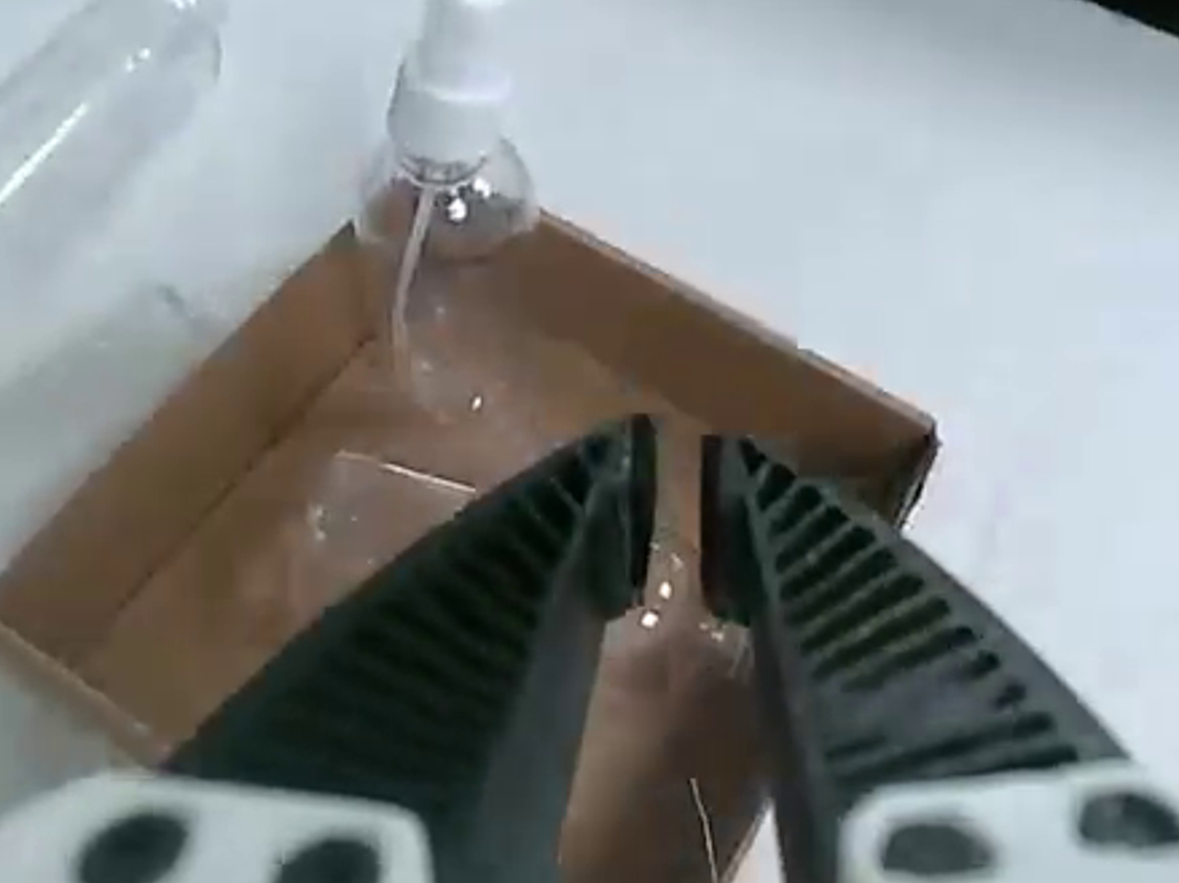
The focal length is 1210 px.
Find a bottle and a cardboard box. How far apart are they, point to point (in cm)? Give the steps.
Bottle: pixel (447, 197), depth ≈ 25.9 cm
Cardboard box: pixel (183, 564), depth ≈ 30.4 cm
Gap across the image ≈ 11.8 cm
Depth gap = 30.4 - 25.9 = 4.5 cm
Total distance = √(gap across the image² + depth gap²) = √(11.8² + 4.5²) = 12.6 cm
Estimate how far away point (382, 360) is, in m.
0.34
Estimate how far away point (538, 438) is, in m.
0.34
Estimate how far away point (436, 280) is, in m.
0.28
